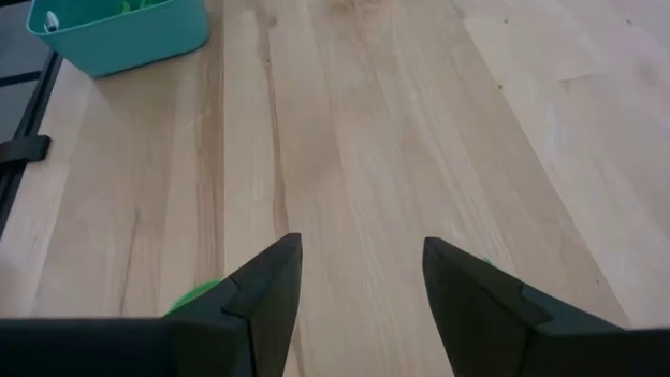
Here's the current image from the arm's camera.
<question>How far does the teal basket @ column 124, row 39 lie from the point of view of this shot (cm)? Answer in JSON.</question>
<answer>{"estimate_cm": 31.6}</answer>
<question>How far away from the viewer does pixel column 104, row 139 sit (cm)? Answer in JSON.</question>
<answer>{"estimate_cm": 31.0}</answer>
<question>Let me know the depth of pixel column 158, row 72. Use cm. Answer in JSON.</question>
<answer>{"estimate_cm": 34.6}</answer>
